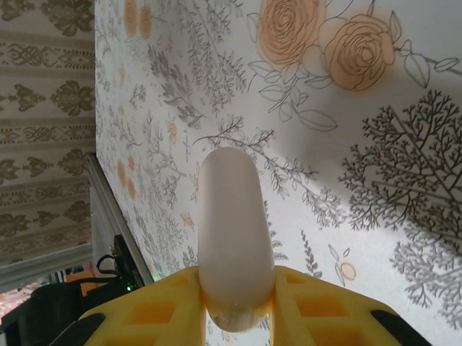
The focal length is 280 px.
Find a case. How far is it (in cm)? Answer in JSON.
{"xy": [232, 231], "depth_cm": 7.8}
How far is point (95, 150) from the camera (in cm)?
59.1
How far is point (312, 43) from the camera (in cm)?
12.0
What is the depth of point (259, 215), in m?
0.083
